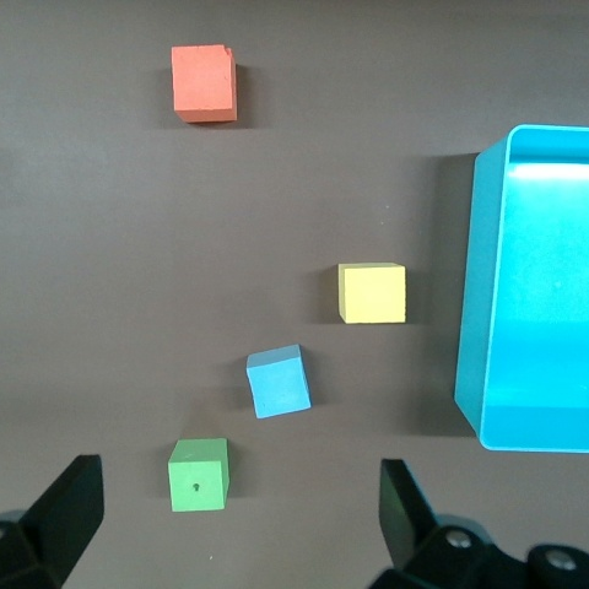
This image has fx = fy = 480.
how wide would u say the block @ (x=204, y=68) is
Answer:
6.1 cm
How much distance separates the camera from the block @ (x=204, y=68)?
Answer:
46.9 cm
